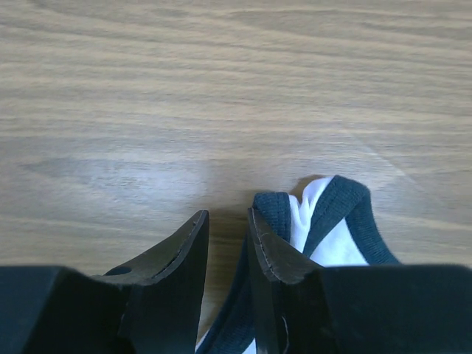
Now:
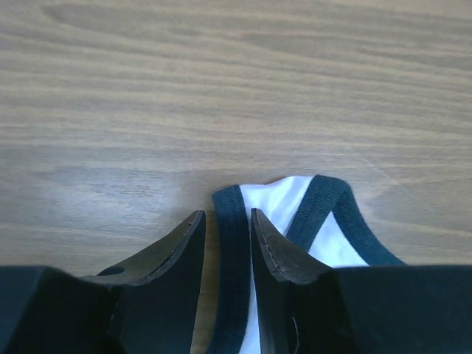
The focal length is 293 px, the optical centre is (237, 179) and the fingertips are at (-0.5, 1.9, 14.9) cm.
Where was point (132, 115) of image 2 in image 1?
[117, 104]
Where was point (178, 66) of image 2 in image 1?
[163, 50]
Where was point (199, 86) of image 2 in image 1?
[185, 72]
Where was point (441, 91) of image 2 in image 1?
[460, 69]
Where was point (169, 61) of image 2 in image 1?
[154, 45]
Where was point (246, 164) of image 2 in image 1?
[236, 154]
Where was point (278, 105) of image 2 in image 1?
[270, 90]
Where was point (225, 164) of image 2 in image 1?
[213, 154]
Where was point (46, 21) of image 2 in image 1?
[27, 7]
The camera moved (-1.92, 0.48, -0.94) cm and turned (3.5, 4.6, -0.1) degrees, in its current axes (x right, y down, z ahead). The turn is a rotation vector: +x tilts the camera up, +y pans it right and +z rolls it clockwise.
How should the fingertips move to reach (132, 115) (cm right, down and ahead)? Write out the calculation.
Match in image 1: (117, 104)
Lens distortion: small
With the camera's turn undone = (117, 104) rotated by (-3.5, -4.6, 0.1) degrees = (91, 120)
Shift in x = 91 − 132 = -41 px
Pixels from centre = 91 − 237 = -146 px
Depth = (focal length × move right − pixels from centre × move ahead) ÷ shift = (293 × (-1.92) − (-146) × (-0.94)) ÷ (-41) = (-562.56 − 137.24) ÷ (-41) = -699.8 ÷ (-41) = 17.1 cm
Right of the camera = (x − centre x) × depth ÷ focal length = (132 − 237) × 17.1 ÷ 293 = -6.1 cm
Down from the camera = (y − centre y) × depth ÷ focal length = (115 − 179) × 17.1 ÷ 293 = -3.7 cm
Offset = (right, down, depth) − fingertips = (-6.1, -3.7, 17.1) − (-0.5, 1.9, 14.9) = (-5.6, -5.6, 2.2) cm
Would the fingertips close on that exact spot? no
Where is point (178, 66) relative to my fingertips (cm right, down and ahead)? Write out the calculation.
Match in image 1: (163, 50)
Lens distortion: small
With the camera's turn undone = (163, 50) rotated by (-3.5, -4.6, 0.1) degrees = (140, 68)
Shift in x = 140 − 178 = -38 px
Pixels from centre = 140 − 237 = -97 px
Depth = (focal length × move right − pixels from centre × move ahead) ÷ shift = (293 × (-1.92) − (-97) × (-0.94)) ÷ (-38) = (-562.56 − 91.18) ÷ (-38) = -653.74 ÷ (-38) = 17.2 cm
Right of the camera = (x − centre x) × depth ÷ focal length = (178 − 237) × 17.2 ÷ 293 = -3.5 cm
Down from the camera = (y − centre y) × depth ÷ focal length = (66 − 179) × 17.2 ÷ 293 = -6.6 cm
Offset = (right, down, depth) − fingertips = (-3.5, -6.6, 17.2) − (-0.5, 1.9, 14.9) = (-3.0, -8.5, 2.3) cm
Would the fingertips close on that exact spot? no
